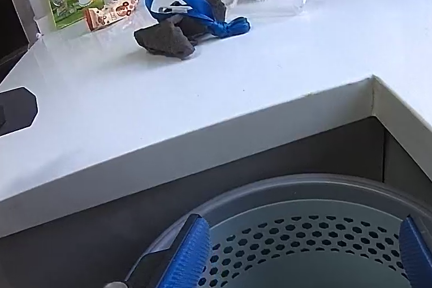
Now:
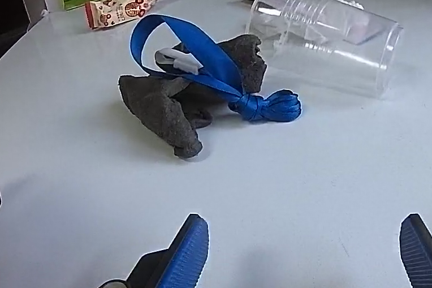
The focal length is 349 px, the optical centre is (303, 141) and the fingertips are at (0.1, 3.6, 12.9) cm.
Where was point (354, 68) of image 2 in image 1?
[280, 2]
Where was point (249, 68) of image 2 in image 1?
[217, 8]
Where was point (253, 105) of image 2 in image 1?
[221, 26]
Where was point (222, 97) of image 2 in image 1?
[203, 23]
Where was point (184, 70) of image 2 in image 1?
[179, 12]
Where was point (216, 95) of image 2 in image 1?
[199, 23]
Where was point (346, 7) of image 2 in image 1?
out of view
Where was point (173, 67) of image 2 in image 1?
[172, 12]
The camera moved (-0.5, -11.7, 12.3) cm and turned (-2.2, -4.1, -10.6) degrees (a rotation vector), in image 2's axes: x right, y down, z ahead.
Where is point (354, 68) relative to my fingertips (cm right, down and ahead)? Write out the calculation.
Match in image 1: (280, 2)
Lens distortion: too large to triangulate
Depth ~ 22.8 cm
Right of the camera = (x - centre x) * depth / focal length = (354 - 303) * 22.8 / 349 = 3.3 cm
Down from the camera = (y - centre y) * depth / focal length = (68 - 141) * 22.8 / 349 = -4.8 cm
Offset = (right, down, depth) - fingertips = (3.3, -4.8, 22.8) - (0.1, 3.6, 12.9) = (3.2, -8.4, 9.9) cm
If I closed now, would that point be between the fingertips? no
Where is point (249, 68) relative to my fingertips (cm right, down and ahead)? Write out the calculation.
Match in image 1: (217, 8)
Lens distortion: too large to triangulate
Depth ~ 20.2 cm
Right of the camera ~ -3.3 cm
Down from the camera ~ -4.3 cm
Offset = (right, down, depth) - fingertips = (-3.3, -4.3, 20.2) - (0.1, 3.6, 12.9) = (-3.4, -7.9, 7.3) cm
If I closed now, would that point be between the fingertips? no
